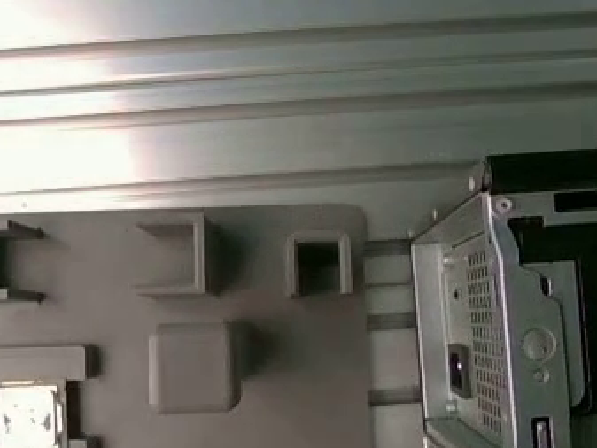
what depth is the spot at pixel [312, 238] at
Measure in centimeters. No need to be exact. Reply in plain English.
Close to 33 centimetres.
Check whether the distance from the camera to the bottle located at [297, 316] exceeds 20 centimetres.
I'd need a view that shows the bottle, and this one doesn't.
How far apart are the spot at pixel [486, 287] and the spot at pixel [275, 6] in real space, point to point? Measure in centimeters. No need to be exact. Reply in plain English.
It's about 21 centimetres.
